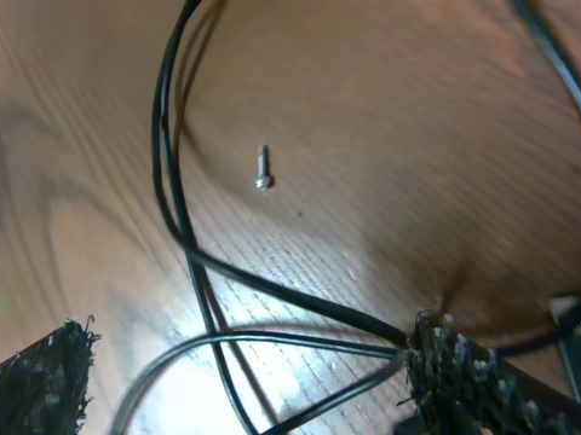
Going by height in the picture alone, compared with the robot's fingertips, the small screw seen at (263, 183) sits higher.
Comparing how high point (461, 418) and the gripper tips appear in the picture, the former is lower.
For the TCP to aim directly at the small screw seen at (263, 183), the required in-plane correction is 11 millimetres to the right and 4 millimetres up.
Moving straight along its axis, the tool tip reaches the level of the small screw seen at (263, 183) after 115 millimetres.
